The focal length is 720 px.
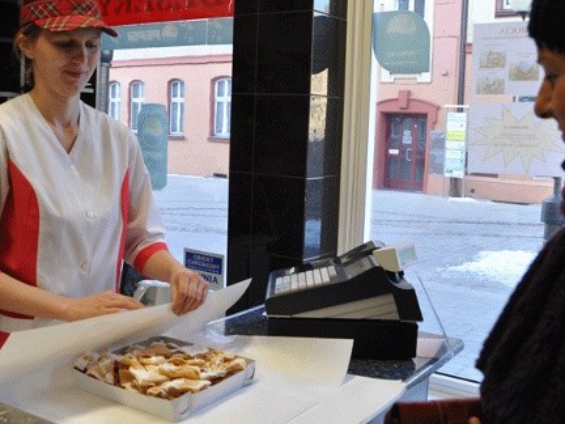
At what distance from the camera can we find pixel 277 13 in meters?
2.63

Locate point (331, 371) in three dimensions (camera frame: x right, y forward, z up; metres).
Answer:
(0.09, 1.36, -0.30)

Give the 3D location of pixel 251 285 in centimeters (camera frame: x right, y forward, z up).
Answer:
(-12, 286, -29)

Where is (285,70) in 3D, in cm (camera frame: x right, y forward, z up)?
(1, 263, 52)

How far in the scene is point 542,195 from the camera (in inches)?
95.9

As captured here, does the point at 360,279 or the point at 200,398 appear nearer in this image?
the point at 200,398

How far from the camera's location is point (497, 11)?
2.47 metres

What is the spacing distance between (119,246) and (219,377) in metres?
0.66

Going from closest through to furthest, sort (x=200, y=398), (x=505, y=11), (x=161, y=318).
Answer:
1. (x=200, y=398)
2. (x=161, y=318)
3. (x=505, y=11)

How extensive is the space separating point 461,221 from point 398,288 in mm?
1269

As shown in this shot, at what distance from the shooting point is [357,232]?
111 inches

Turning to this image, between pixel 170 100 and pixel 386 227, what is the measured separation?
4.37 feet

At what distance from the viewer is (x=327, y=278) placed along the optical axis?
1542 mm

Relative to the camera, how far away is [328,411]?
1193 mm

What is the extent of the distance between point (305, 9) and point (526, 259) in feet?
3.90

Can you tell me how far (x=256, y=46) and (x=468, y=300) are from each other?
1.25 meters

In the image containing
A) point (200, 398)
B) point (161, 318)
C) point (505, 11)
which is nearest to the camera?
point (200, 398)

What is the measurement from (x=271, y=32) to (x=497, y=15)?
819 mm

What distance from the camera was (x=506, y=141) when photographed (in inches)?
97.2

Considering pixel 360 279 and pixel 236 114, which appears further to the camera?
pixel 236 114

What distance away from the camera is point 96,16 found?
1654 millimetres

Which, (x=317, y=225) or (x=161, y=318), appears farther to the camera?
(x=317, y=225)

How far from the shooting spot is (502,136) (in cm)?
248
